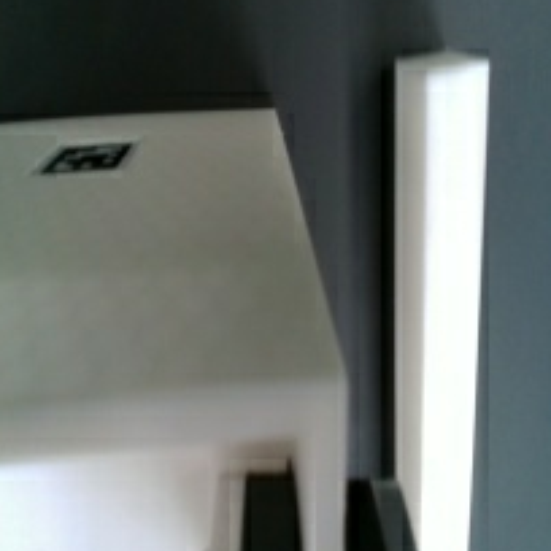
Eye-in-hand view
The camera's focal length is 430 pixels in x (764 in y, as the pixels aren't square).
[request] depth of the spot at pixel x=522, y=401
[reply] 19.7 centimeters.
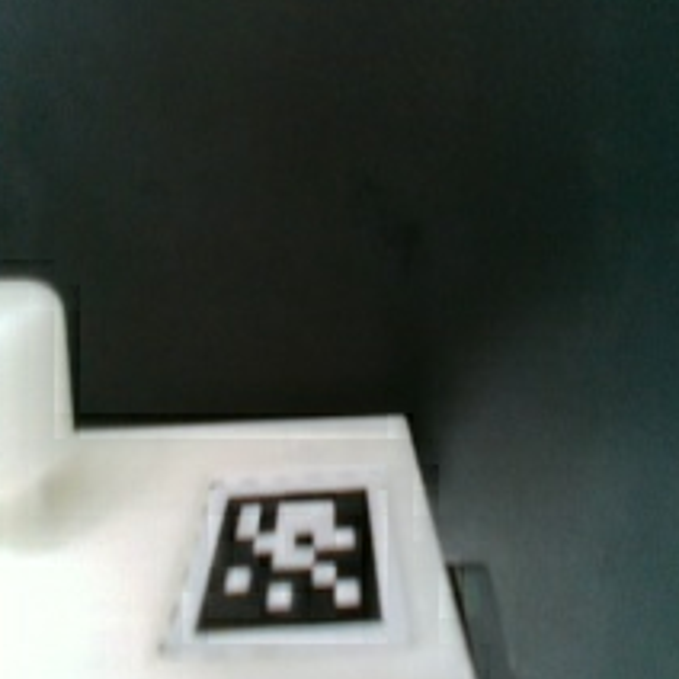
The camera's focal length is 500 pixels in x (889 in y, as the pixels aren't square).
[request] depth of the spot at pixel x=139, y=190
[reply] 8.3 centimeters.
